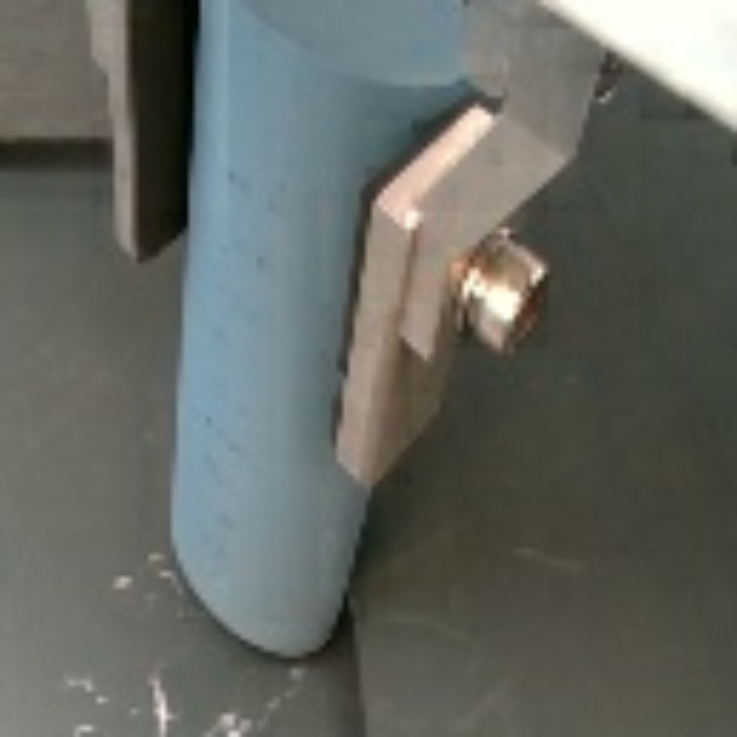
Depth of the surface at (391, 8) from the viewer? 5.5 inches
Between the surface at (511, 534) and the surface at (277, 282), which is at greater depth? the surface at (511, 534)
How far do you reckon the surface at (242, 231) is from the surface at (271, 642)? 2.7 inches
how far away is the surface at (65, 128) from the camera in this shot 9.8 inches
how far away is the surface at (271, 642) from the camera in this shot 7.0 inches
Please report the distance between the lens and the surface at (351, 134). 5.1 inches
